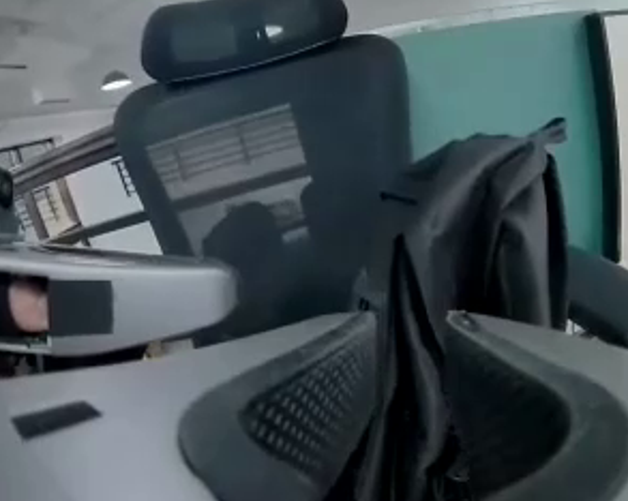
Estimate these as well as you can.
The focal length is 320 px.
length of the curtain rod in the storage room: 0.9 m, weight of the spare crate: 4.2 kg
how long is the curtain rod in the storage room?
the curtain rod in the storage room is 0.9 m long.

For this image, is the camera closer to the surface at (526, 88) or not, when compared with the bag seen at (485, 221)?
No

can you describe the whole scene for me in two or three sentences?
a dark mesh office chair with a headrest stands in the middle of an indoor room, with some black fabric, maybe a bag or a jacket, hanging down in front of it. grey gripper parts with dark perforated pads fill the bottom of the view. behind the chair there are windows on the left, a ceiling lamp and a green panel on the right.

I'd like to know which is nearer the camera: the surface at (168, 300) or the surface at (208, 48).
The surface at (168, 300)

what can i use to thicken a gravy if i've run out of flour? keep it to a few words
cornstarch mixed with cold water

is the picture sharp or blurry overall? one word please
blurry

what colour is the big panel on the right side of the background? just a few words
a teal green

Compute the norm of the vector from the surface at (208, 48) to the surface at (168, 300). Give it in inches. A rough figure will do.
21 inches

